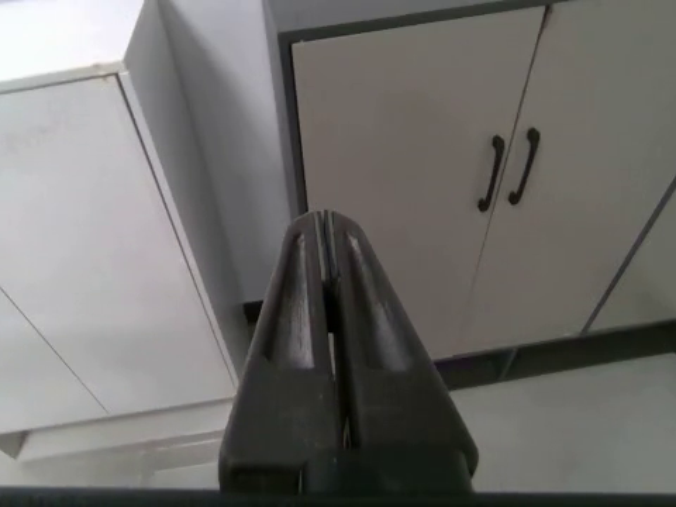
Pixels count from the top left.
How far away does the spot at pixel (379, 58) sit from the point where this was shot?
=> 19.8 inches
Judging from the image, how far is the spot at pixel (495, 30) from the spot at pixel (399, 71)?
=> 4.4 inches
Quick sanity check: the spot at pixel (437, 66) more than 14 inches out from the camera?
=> yes
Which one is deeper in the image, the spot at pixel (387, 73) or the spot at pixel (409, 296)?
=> the spot at pixel (409, 296)
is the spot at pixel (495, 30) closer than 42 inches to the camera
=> yes
